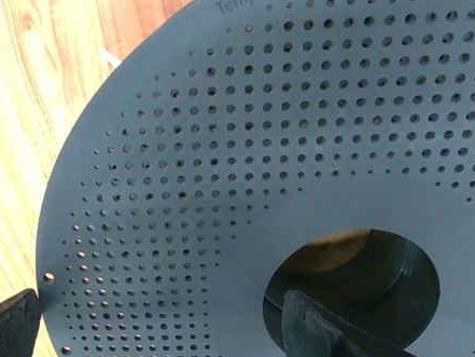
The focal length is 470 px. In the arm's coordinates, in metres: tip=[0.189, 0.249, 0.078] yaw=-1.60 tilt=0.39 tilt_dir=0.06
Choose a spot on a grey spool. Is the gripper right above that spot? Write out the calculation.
Grey spool: pixel (408, 110)
Spot straight below the gripper: (162, 300)
Gap right in the image ≈ 0.063 m
Gap up in the image ≈ 0.062 m
Image right, in the arm's axes = (cos(yaw), sin(yaw)) = (cos(-1.60), sin(-1.60)) = (-0.029, -1.000)
Image up, in the arm's axes = (-sin(yaw), cos(yaw)) = (1.000, -0.029)
Move = gap right × image right + gap up × image up = 0.063 × (-0.029, -1.000) + 0.062 × (1.000, -0.029) = (0.060, -0.065) m
Goal = tip + move = (0.189, 0.249) + (0.060, -0.065) = (0.249, 0.184) m
Length of the move = √(0.060² + (-0.065)²) = 0.088 m
Lined up (within 0.02 m)? 0.088 ≥ 0.02, so no
